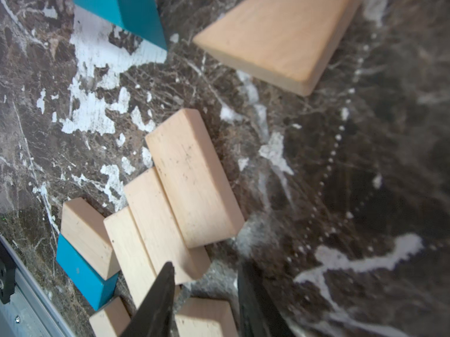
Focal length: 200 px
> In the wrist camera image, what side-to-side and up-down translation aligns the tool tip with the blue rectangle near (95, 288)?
Left: 83mm / down: 59mm.
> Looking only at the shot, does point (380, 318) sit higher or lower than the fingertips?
Lower.
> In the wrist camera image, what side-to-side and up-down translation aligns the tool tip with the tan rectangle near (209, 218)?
Right: 2mm / up: 25mm.
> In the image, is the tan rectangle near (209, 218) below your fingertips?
No.
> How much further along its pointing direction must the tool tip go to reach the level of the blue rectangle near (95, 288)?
30mm.
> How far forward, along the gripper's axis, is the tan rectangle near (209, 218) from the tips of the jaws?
9mm.
